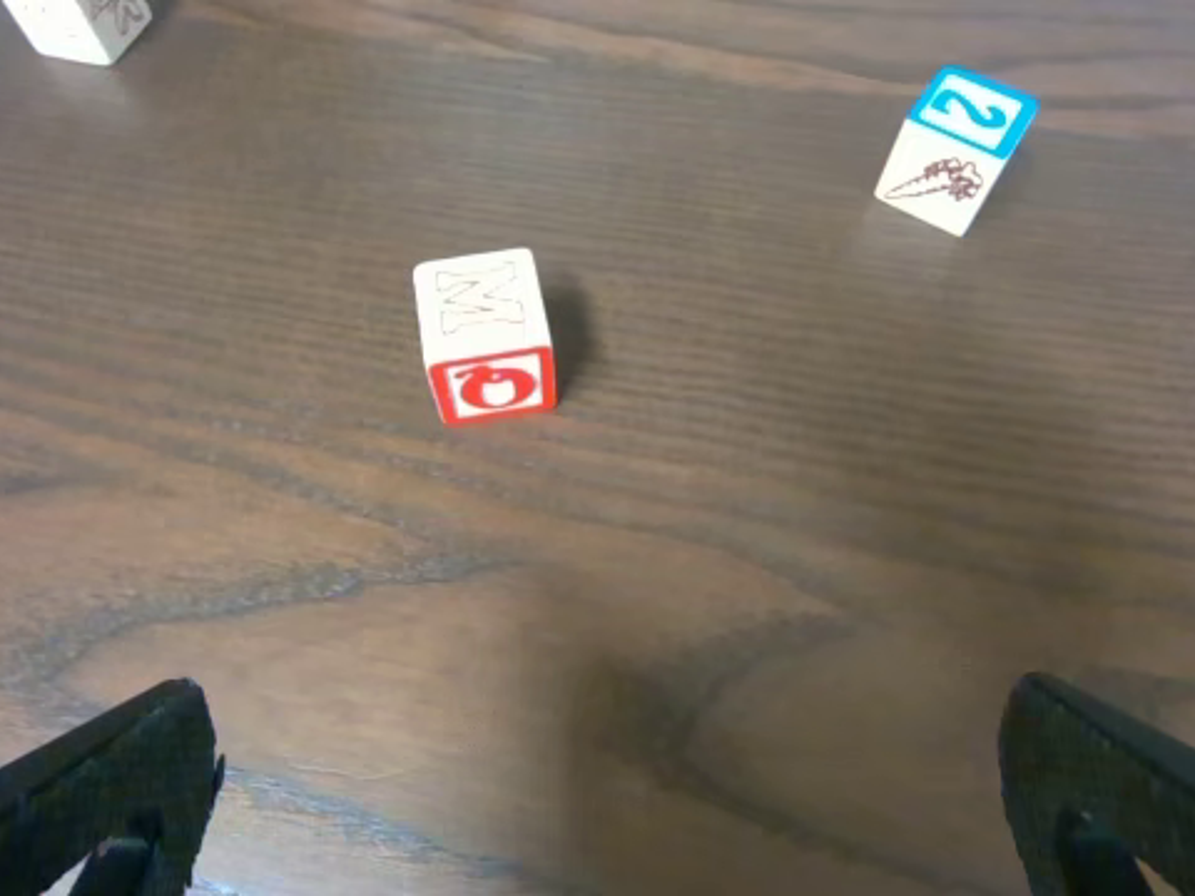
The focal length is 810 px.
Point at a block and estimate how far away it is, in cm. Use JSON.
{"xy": [969, 120], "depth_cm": 22.2}
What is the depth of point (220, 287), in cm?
23.3
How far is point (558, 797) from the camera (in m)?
0.170
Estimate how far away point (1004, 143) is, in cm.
21.9
